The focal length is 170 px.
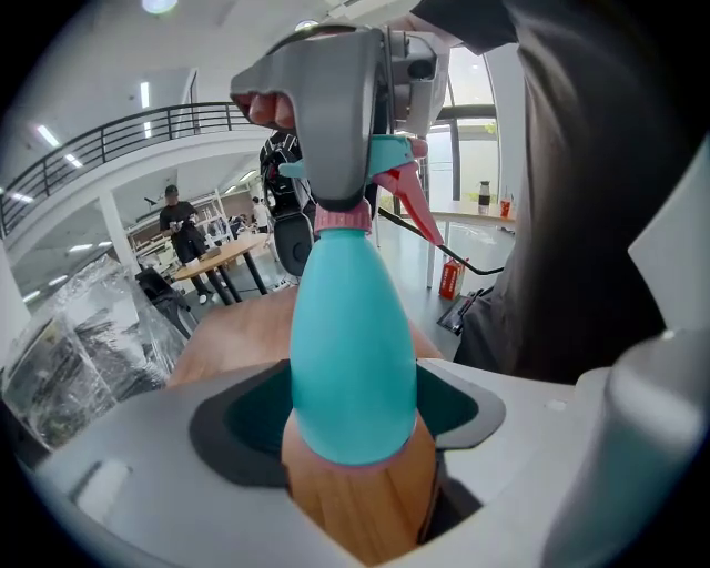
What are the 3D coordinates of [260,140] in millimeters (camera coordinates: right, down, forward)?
(-1965, -2915, 2620)

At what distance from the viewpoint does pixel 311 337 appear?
85mm

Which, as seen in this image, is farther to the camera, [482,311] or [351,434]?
[482,311]

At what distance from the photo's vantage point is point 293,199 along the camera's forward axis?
1.057m

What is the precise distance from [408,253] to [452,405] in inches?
98.32

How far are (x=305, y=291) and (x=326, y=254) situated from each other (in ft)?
0.079

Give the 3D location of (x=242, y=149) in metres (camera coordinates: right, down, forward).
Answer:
(-2.209, -2.581, 2.438)

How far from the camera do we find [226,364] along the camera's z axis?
283 millimetres

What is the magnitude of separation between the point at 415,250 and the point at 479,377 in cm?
260.5

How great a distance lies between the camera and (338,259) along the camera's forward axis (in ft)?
0.307

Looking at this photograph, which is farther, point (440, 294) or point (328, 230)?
point (440, 294)

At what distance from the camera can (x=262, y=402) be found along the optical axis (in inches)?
2.61

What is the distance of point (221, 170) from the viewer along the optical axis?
2718 millimetres

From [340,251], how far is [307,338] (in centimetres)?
5.2

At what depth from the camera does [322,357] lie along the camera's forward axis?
0.081 metres

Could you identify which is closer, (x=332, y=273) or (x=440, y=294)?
(x=332, y=273)

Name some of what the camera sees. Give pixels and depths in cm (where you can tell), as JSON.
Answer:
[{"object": "red trigger", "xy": [411, 200]}, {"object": "spray bottle", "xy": [353, 344], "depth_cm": 7.9}, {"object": "pink collar", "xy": [342, 219], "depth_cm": 9.6}]

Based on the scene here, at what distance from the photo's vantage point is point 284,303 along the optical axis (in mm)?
456
